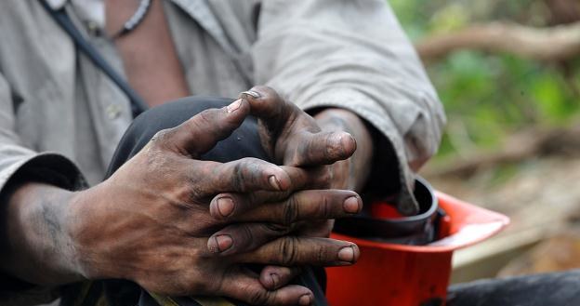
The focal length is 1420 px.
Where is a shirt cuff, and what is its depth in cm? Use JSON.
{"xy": [383, 144], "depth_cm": 112.2}
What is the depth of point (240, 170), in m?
0.89
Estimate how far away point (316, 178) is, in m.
0.93
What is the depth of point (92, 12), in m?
1.22
